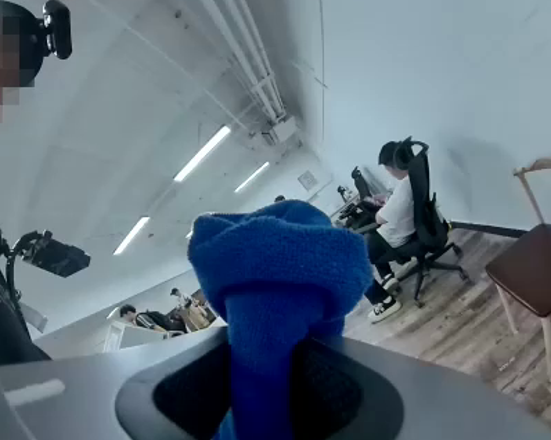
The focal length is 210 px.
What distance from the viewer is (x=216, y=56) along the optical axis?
2.537 meters

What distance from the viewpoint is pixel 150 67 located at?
6.919ft

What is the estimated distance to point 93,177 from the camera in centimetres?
264.3

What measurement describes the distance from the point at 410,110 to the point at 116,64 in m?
3.105

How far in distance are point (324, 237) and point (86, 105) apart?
10.790ft

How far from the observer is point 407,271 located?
1697 mm

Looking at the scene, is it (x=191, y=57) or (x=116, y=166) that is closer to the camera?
(x=191, y=57)

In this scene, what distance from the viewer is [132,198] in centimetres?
354.1

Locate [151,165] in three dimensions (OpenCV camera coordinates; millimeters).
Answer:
(-2192, -994, 3344)

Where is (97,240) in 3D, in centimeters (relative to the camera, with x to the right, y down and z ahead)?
(-370.6, 39.3, 354.5)

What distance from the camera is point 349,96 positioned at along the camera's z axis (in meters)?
2.049

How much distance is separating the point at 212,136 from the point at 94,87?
1.699m

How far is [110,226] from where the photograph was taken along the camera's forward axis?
3573 millimetres

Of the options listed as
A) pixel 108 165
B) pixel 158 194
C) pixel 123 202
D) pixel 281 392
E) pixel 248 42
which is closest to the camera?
pixel 281 392

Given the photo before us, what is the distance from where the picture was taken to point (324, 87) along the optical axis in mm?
2369

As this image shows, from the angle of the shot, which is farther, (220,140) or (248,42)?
(220,140)

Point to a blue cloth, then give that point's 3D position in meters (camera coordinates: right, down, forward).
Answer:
(272, 295), at (-0.001, 0.031, 0.082)

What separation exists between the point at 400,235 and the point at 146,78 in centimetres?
333.9
